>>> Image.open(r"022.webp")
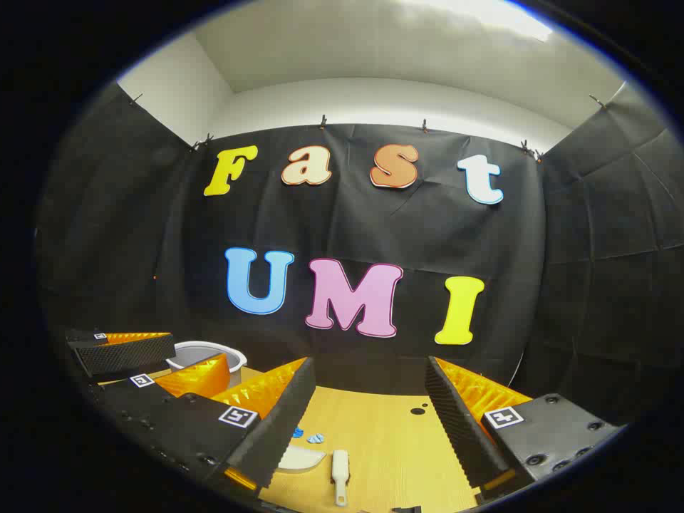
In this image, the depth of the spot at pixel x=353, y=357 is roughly 78.0 centimetres.
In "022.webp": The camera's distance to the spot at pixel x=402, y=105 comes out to 89.2 centimetres.
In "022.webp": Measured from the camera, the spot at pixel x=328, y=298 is 80.2 centimetres away.
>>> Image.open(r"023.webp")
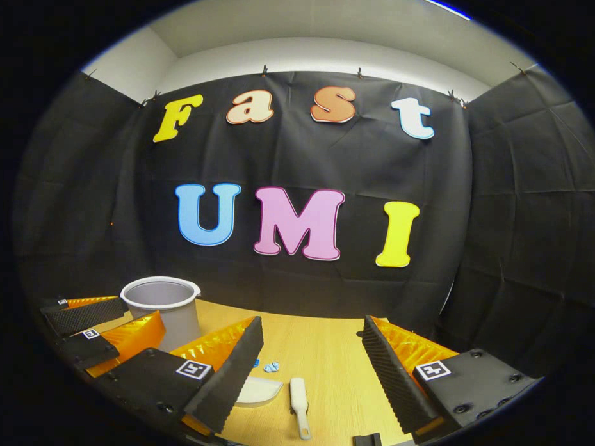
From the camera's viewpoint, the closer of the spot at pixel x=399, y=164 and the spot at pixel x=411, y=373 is the spot at pixel x=411, y=373.
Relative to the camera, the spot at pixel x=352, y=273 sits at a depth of 76.3 centimetres.
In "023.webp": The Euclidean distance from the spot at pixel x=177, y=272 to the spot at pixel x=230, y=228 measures 38.8 centimetres.
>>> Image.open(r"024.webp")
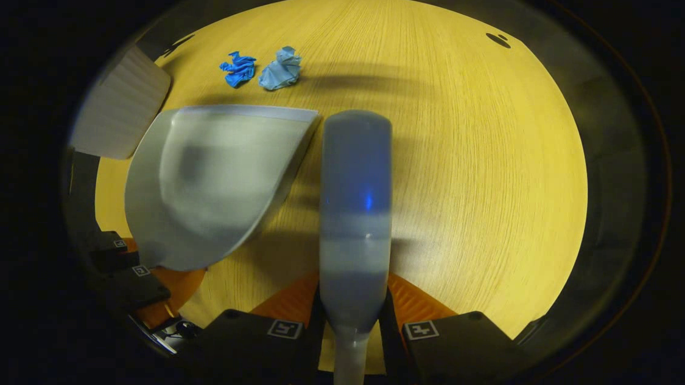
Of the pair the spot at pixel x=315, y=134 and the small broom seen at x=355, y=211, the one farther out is the spot at pixel x=315, y=134.
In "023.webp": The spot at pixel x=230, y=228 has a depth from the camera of 78.7 centimetres.
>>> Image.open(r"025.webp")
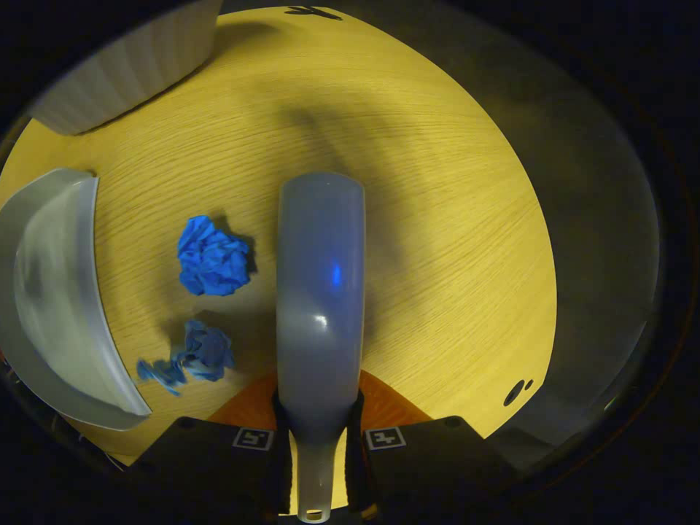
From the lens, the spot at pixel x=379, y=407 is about 8.6 centimetres away.
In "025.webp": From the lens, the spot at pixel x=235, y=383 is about 10.7 centimetres away.
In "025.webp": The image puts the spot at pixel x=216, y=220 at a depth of 9.4 centimetres.
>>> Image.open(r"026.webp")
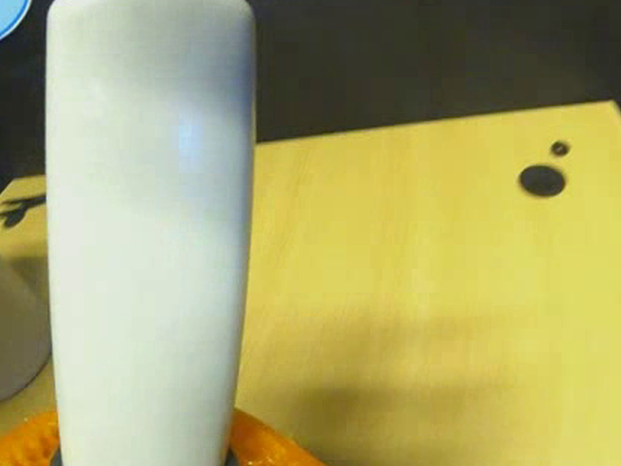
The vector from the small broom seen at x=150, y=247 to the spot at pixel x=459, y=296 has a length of 40.9 centimetres.
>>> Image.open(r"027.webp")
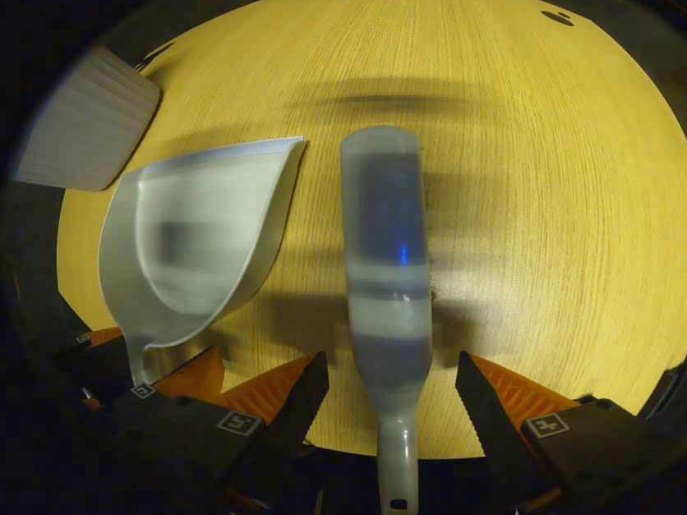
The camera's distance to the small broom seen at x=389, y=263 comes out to 11.5 centimetres.
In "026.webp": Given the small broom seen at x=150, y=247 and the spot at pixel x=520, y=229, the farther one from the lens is the spot at pixel x=520, y=229.
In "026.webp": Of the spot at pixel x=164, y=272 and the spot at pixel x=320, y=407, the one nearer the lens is the spot at pixel x=164, y=272.
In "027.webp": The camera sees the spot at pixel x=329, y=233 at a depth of 15.8 centimetres.
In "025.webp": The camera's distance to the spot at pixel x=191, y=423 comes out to 5.1 centimetres.
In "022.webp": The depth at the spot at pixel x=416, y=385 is 73.8 centimetres.
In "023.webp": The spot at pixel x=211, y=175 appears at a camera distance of 77.7 centimetres.
